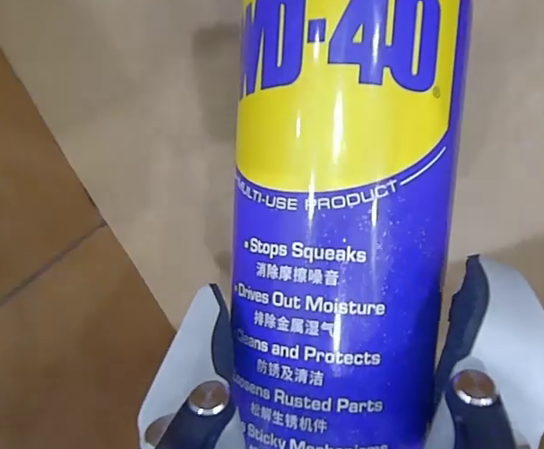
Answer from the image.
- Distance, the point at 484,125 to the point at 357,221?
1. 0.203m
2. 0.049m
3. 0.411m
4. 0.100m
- 4.
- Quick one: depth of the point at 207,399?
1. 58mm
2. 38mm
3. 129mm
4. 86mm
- 4.
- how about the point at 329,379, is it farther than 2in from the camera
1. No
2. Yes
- 2.
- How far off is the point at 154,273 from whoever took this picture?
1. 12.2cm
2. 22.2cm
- 2.
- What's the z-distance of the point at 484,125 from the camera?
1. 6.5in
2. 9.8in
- 1.
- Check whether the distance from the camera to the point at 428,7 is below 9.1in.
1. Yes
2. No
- 1.
